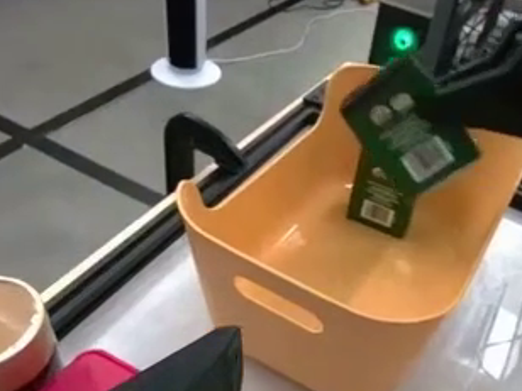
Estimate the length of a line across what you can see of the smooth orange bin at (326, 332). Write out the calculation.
Actual span ~ 20.7 cm
Edges: (248, 180), (465, 288)
Span in pixels = sqrt((465 - 248)**2 + (288 - 180)**2) = 242 px
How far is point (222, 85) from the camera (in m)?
2.440
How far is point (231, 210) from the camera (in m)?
0.416
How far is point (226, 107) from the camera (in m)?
2.308
